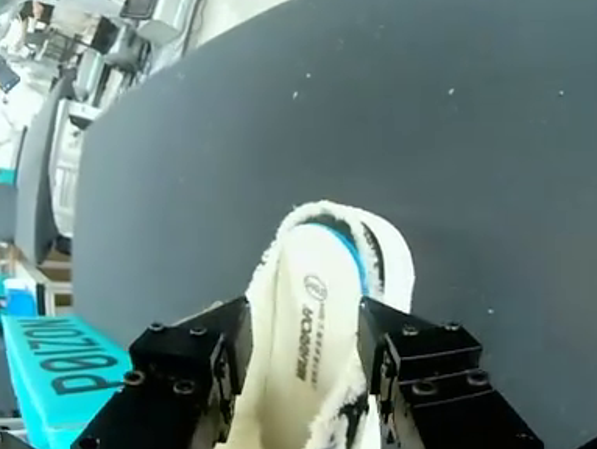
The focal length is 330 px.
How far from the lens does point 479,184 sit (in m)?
0.16

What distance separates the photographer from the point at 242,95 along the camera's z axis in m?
0.27

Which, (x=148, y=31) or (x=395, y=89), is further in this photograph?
(x=148, y=31)

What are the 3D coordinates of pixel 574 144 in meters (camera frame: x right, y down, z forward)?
(0.148, -0.038, 0.126)

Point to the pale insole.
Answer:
[307, 325]

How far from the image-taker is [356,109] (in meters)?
0.21

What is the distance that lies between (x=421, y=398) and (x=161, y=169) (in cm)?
34.2

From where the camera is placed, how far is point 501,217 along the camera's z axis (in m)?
0.15

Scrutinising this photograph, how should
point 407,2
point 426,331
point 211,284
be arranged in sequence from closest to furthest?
1. point 426,331
2. point 407,2
3. point 211,284

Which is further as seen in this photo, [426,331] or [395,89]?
[395,89]

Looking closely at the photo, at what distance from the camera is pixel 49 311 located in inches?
37.23

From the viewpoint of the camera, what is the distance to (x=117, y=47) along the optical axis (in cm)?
175.9

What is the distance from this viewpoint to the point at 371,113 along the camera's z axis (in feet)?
0.66

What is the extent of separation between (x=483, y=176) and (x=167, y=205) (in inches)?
11.51

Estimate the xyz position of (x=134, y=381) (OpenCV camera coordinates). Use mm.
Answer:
(-45, 44, 75)

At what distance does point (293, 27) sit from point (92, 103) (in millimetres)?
3233

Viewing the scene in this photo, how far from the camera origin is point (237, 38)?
287mm

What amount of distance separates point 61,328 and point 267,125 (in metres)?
0.46
